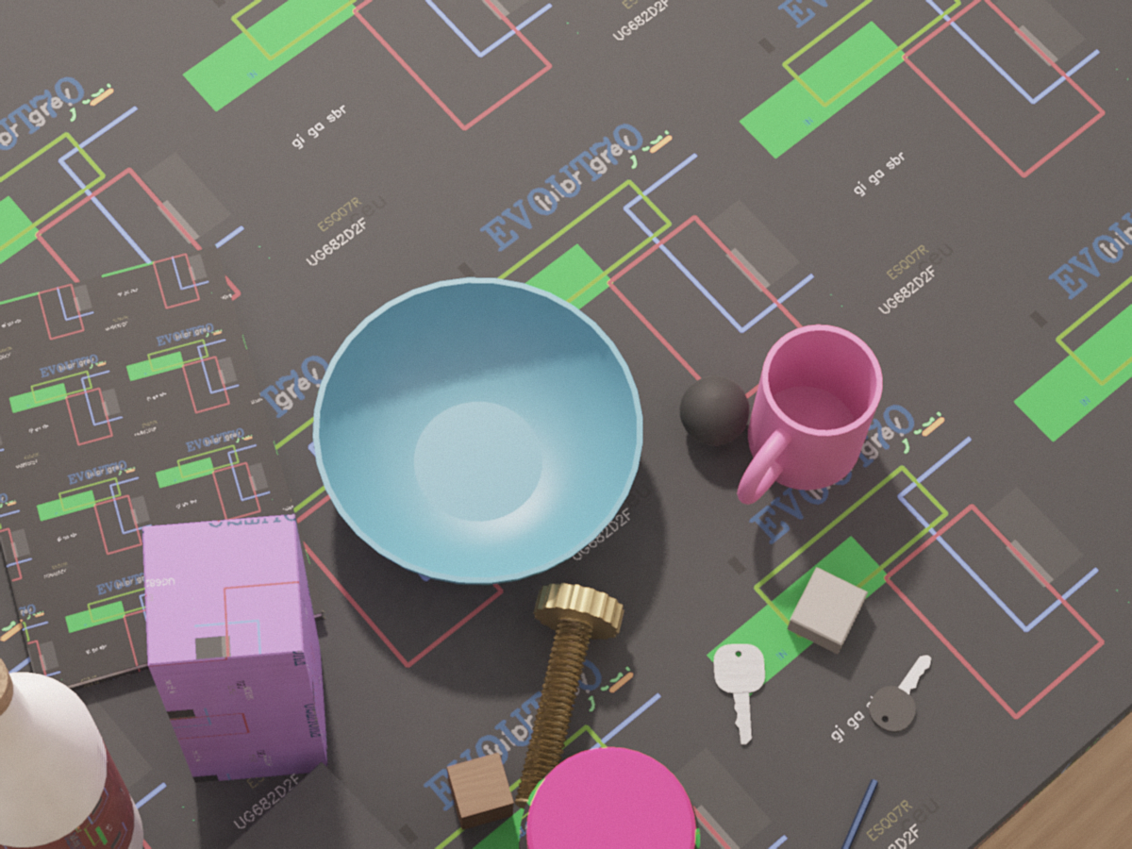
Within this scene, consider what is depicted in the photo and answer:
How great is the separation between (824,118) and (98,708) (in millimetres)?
556

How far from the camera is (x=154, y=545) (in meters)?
1.248

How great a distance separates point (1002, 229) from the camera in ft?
5.152

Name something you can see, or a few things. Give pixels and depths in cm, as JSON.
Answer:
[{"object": "bolt", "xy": [574, 633], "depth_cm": 143.4}, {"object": "block", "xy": [480, 790], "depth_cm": 140.3}]

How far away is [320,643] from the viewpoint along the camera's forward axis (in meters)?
1.461

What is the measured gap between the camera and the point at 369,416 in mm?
1494

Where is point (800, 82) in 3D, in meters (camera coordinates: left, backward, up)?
(-0.143, -1.604, 0.208)

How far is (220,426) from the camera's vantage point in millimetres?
1495

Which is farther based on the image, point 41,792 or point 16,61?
point 16,61

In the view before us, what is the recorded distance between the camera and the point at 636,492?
4.921ft

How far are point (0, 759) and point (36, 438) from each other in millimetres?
333

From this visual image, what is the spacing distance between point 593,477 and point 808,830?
0.752ft

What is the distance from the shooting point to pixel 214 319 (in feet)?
4.986

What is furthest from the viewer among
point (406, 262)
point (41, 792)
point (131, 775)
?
point (406, 262)

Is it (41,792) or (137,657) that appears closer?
(41,792)

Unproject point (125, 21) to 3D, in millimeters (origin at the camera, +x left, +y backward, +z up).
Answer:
(268, -1606, 246)

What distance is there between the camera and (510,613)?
4.825ft

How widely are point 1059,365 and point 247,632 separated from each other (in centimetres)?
54.9
